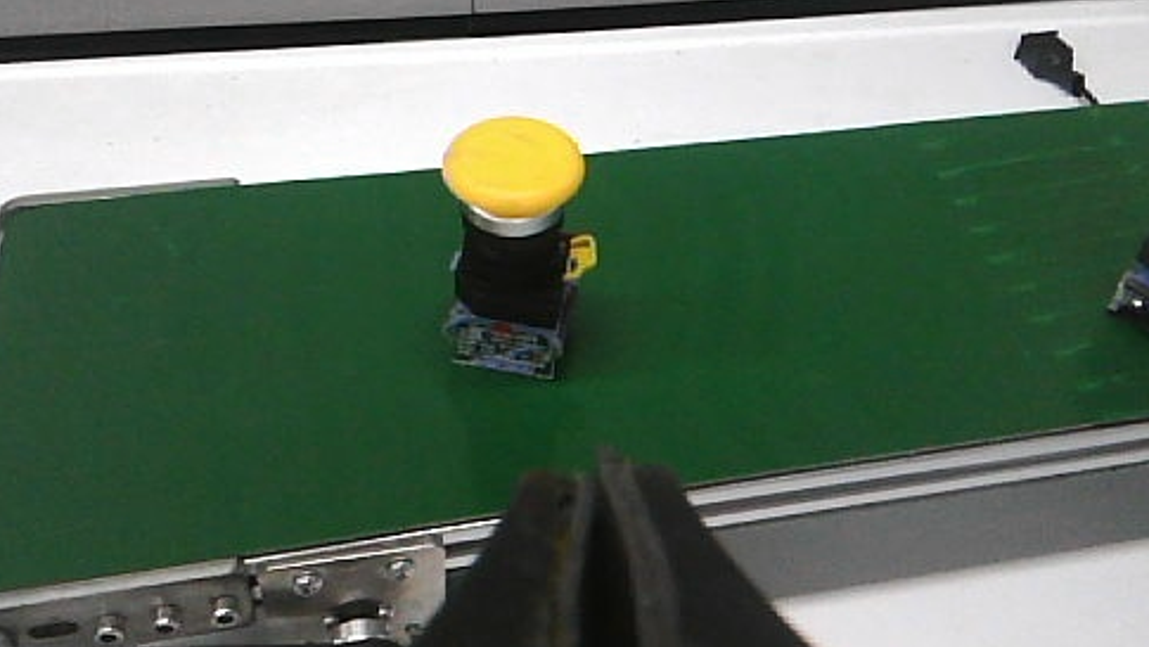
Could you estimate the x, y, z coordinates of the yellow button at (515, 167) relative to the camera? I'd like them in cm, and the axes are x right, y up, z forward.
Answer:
(-1.9, 3.2, 31.3)
